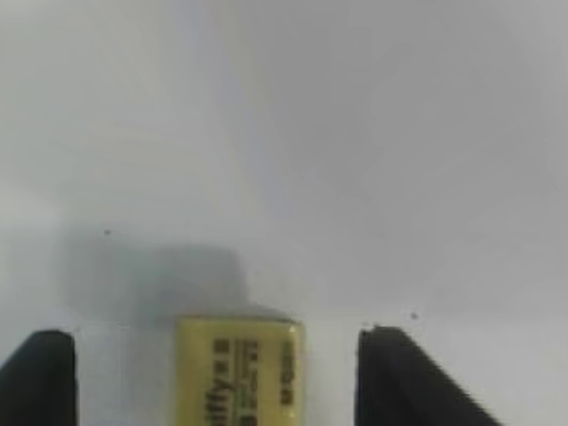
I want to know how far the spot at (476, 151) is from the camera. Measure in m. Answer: 0.16
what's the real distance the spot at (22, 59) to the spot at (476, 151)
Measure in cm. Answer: 8
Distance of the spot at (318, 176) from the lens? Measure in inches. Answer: 6
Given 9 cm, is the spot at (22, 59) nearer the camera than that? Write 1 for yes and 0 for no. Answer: 0
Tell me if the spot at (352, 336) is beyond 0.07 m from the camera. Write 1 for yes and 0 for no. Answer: 1
